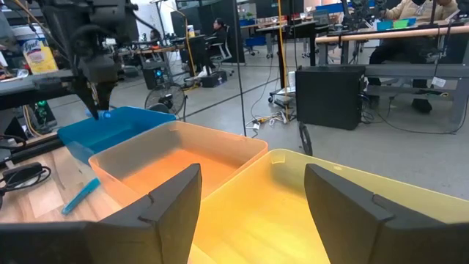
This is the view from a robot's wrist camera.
Q1. The yellow tray at (256, 228): left or right of the hand? Answer in a sentence.
A1. To bring the tool in line with the yellow tray at (256, 228), nudge it right.

Q2. If I want the jaws centered on the yellow tray at (256, 228) vertically in the wrist view, how far up or down do I go? Use m. Answer in a sentence.
A2. According to the wrist camera, the yellow tray at (256, 228) sits relative to the claw's center line at 0.160 meters down.

Q3. Looking at this photo, what's the depth of the yellow tray at (256, 228)? Use m. Answer in a sentence.
A3. The estimated depth of the yellow tray at (256, 228) from the camera is 0.297 meters.

